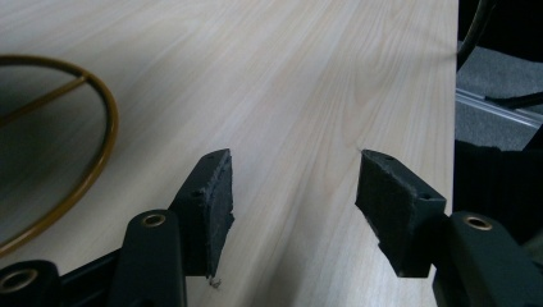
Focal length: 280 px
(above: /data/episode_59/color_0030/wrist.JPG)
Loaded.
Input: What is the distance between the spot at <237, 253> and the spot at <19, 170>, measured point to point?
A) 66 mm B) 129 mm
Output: B
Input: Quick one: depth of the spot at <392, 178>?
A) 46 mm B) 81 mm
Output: B
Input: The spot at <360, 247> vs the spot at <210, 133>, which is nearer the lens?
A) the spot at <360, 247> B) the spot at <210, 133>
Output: A
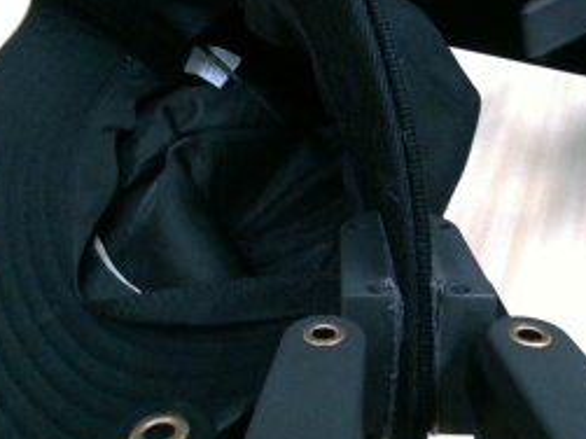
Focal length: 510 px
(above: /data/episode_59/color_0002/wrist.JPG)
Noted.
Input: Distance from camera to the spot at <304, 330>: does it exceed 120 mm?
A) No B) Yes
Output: A
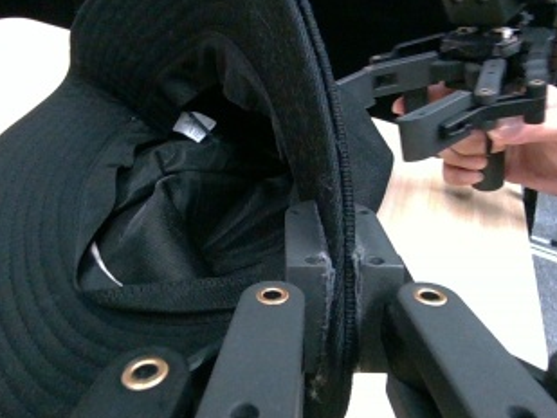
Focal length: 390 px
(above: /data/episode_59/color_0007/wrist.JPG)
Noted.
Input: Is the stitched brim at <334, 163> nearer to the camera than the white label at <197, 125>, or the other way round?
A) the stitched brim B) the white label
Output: A
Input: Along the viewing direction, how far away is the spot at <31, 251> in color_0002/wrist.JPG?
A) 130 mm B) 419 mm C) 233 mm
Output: C
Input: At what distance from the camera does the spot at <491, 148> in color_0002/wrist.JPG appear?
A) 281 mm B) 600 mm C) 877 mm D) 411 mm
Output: A
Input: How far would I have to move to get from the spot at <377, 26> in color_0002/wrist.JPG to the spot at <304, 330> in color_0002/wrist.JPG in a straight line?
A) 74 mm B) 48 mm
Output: B
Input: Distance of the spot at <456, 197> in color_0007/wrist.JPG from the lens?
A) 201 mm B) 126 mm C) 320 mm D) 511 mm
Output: C
